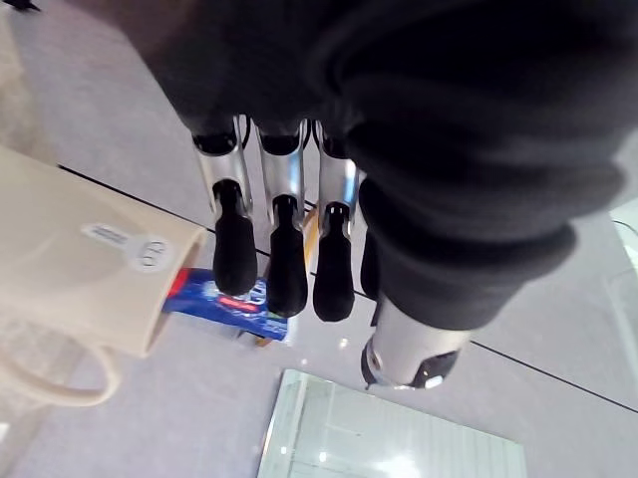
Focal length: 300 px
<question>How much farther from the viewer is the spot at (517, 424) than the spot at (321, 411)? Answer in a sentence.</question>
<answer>Seen from the camera, the spot at (517, 424) lies further off than the spot at (321, 411) by about 11.3 centimetres.</answer>
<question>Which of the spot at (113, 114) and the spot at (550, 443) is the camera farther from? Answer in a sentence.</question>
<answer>Measured from the camera, the farther of the spot at (113, 114) and the spot at (550, 443) is the spot at (550, 443).</answer>
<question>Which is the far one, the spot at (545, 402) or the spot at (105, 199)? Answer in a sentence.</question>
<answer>Of the spot at (545, 402) and the spot at (105, 199), the one with the larger depth is the spot at (545, 402).</answer>
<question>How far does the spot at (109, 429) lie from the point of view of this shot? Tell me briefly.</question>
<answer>The depth of the spot at (109, 429) is 38.2 centimetres.</answer>
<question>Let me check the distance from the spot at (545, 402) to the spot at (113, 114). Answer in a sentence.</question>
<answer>Between the spot at (545, 402) and the spot at (113, 114), the distance is 108.0 centimetres.</answer>
